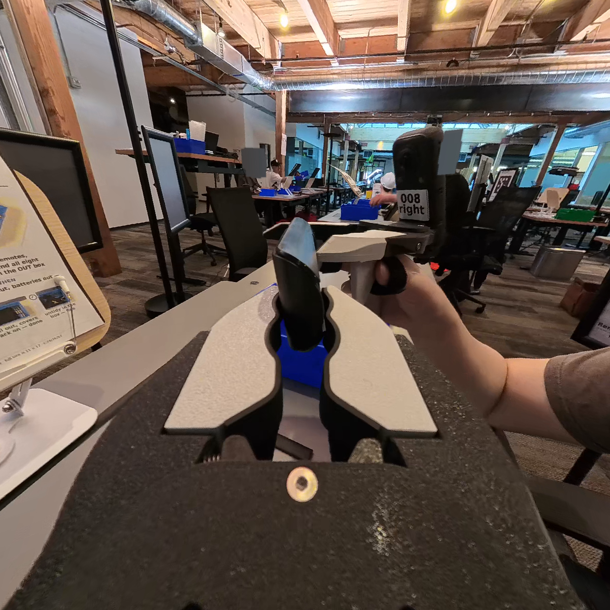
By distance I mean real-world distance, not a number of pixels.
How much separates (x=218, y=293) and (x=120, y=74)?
158.4 cm

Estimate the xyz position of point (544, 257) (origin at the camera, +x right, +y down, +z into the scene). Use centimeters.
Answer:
(313.3, -61.7, 334.4)

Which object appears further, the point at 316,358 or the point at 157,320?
the point at 157,320

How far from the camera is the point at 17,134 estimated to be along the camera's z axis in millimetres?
596

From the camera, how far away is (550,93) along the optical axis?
4378mm

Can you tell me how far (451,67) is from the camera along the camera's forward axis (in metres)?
4.50

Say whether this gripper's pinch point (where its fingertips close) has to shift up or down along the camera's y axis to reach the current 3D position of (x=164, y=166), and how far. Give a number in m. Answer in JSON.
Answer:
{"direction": "up", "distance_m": 0.451}

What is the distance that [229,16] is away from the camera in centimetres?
372.5

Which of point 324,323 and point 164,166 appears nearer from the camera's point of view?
point 324,323

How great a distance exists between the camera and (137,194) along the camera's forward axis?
15.957 feet

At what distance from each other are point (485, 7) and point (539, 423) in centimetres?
628.0

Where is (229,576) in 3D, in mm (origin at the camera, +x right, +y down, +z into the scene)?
(-11, 41, 39)

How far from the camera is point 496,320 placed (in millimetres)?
2261

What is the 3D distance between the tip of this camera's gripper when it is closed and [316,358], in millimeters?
303

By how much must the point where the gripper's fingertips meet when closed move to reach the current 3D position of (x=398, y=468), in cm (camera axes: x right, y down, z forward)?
(2.0, 4.1, -9.2)

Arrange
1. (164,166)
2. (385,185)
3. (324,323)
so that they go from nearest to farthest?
(324,323) → (164,166) → (385,185)

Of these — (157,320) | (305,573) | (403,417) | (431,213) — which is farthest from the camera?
(157,320)

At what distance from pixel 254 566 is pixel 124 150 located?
2872 millimetres

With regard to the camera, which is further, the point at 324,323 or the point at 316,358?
the point at 316,358

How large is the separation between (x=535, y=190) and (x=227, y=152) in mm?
2899

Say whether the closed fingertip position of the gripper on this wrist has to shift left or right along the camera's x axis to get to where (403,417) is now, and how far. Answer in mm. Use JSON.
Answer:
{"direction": "right", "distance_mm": 27}

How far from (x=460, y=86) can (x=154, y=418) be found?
676.8 centimetres

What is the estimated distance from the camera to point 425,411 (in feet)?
0.22

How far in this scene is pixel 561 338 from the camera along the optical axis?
6.657 ft

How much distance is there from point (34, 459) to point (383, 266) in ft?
1.56

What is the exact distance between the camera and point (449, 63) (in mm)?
4429

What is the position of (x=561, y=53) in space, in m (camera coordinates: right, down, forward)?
(3.922, -3.849, 3.918)
